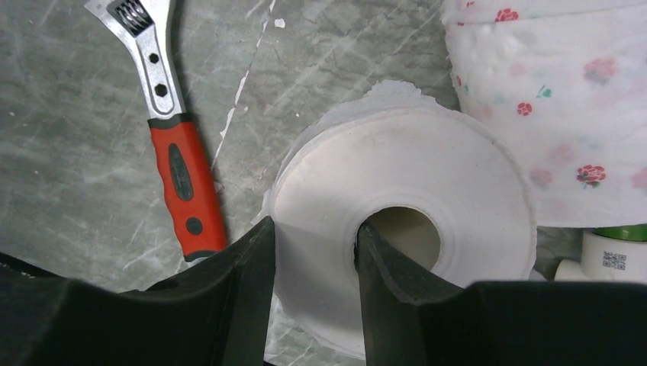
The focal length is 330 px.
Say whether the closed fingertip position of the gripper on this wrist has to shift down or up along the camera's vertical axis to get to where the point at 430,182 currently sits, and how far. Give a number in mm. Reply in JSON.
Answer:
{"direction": "up", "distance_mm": 18}

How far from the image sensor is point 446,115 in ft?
0.39

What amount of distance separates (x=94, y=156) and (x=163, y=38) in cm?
10.7

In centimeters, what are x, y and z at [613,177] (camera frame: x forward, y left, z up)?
(13.3, -11.6, 0.2)

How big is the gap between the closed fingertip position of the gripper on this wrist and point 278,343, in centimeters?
18.2

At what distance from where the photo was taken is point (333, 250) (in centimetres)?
13.3

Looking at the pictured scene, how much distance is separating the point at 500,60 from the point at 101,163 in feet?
0.89

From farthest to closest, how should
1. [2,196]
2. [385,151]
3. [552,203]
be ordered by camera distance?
[2,196], [552,203], [385,151]

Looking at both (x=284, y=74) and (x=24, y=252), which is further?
(x=24, y=252)

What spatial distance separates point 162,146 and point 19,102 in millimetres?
117

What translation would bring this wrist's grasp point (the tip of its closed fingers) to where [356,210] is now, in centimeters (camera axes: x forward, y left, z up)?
(-2.0, -1.6, 0.7)

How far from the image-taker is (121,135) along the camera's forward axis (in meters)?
0.24

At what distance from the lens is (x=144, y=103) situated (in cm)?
23.5

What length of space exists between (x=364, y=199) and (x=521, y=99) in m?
0.08

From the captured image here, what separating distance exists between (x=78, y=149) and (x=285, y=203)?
0.683ft

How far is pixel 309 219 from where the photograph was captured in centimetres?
13.2

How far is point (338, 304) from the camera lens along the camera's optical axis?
0.14m

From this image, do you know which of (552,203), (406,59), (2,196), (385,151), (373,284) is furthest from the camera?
(2,196)

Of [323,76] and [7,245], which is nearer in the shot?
[323,76]

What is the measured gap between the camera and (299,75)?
225mm

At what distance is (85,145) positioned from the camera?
24.5cm

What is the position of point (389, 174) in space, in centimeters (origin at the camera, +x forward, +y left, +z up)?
(12.4, -2.3, 0.2)

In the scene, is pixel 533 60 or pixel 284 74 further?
pixel 284 74

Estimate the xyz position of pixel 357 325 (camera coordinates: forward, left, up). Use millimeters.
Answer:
(140, -12, -61)

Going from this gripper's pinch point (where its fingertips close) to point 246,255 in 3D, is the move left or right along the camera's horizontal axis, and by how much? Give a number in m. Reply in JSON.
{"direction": "left", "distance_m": 0.018}

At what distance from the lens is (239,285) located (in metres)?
0.08

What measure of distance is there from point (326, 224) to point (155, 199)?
0.18 meters
